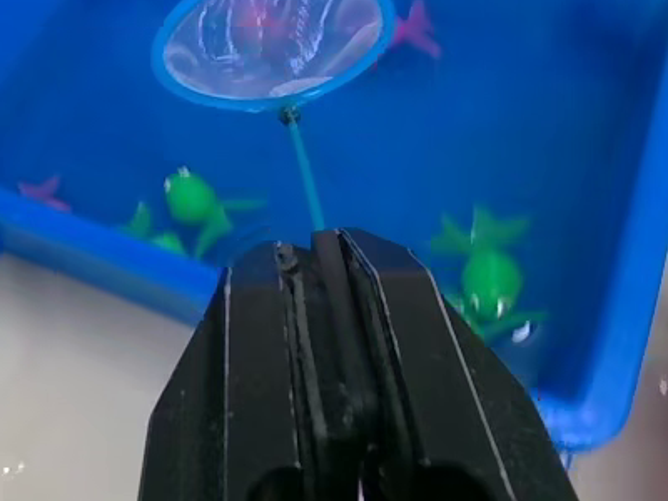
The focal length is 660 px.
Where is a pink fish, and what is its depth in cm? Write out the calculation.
Position in the image: (421, 25)
Edges: (415, 48), (425, 4)
Size in pixels = sqrt((425 - 415)^2 + (48 - 4)^2) = 45 px
Physical size: about 1.9 cm
Distance = focal length * physical size / size in pixels = 660 * 1.9 / 45 = 27.9 cm
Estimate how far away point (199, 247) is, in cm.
25.0
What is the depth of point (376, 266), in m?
0.075
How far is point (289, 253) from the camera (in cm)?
8.2
